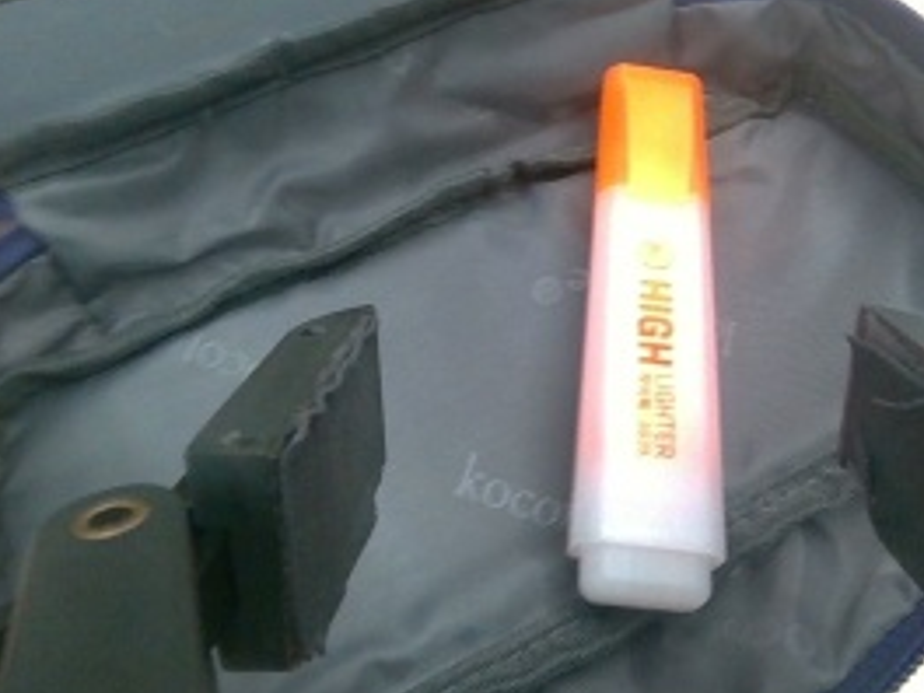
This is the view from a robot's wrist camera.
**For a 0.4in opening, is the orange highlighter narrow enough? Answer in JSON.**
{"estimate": false}

